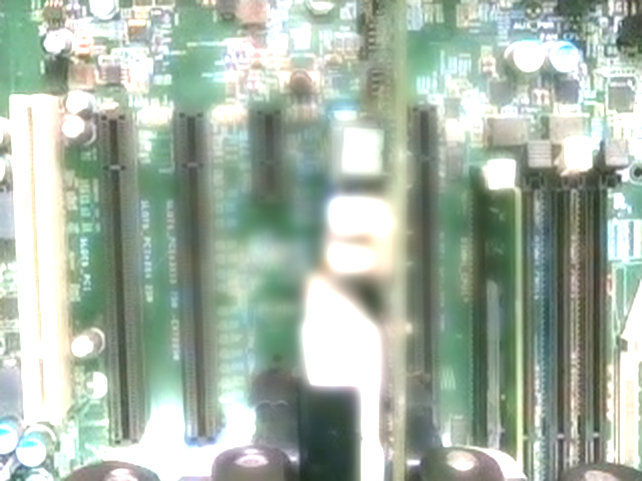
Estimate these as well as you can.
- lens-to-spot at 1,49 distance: 207 mm
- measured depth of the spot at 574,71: 218 mm
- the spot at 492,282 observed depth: 211 mm
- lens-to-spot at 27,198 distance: 200 mm
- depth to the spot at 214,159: 215 mm
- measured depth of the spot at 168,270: 218 mm
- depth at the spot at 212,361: 220 mm
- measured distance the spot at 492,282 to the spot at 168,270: 87 mm
